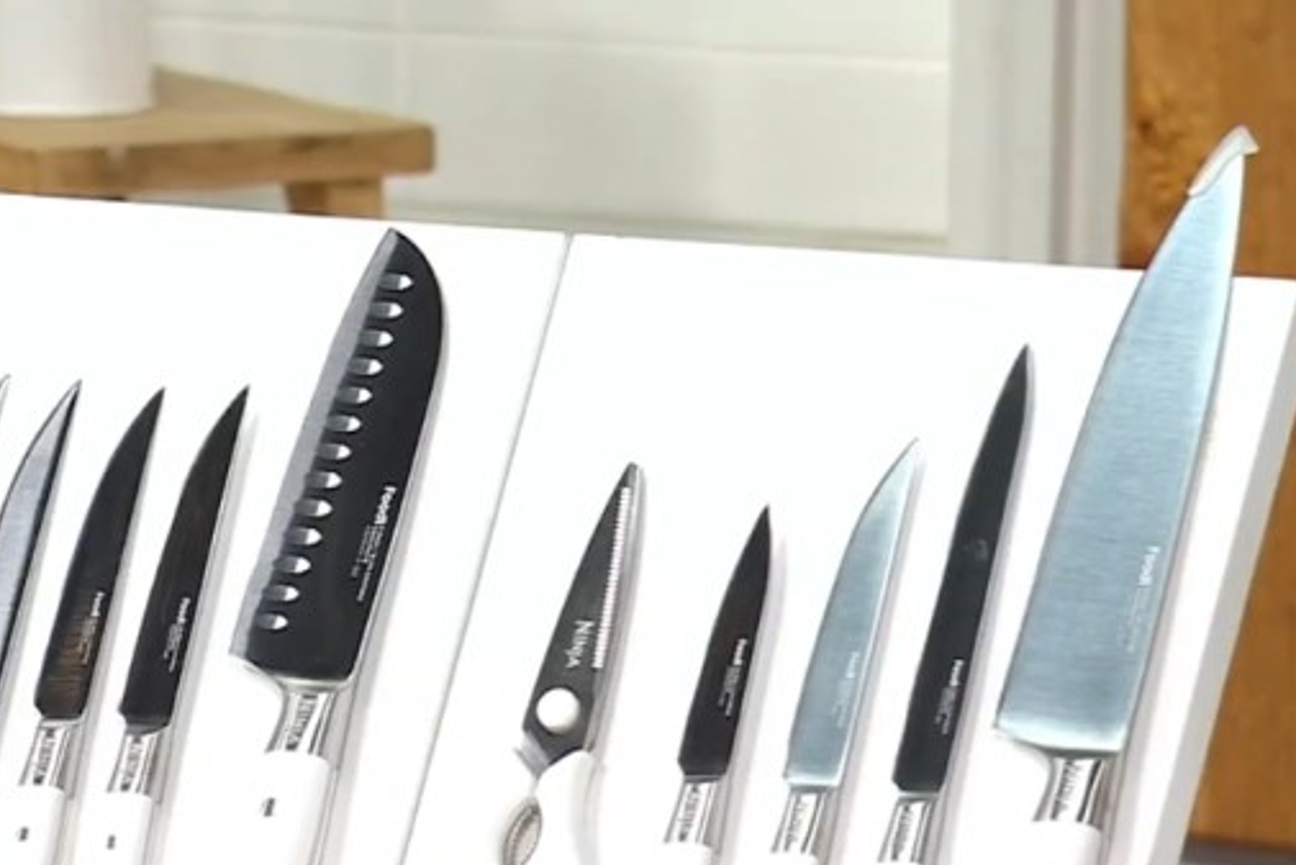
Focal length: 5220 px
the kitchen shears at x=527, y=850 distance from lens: 1.7 m
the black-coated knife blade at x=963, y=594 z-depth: 1.7 m
